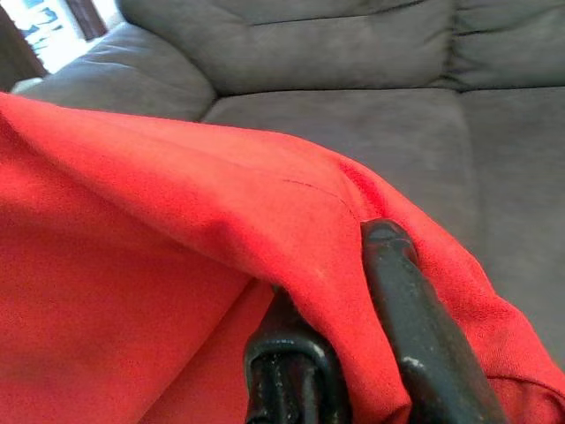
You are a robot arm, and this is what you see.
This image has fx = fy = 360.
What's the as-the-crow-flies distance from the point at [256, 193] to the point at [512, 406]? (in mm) It's about 68 millimetres.
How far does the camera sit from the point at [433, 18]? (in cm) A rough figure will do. Roughly 59 centimetres from the viewpoint.
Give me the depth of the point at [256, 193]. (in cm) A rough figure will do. Estimated at 6 centimetres.
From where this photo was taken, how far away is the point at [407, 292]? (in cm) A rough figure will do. Somewhere near 6 centimetres.
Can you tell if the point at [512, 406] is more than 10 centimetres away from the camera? no
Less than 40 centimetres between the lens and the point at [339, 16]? no
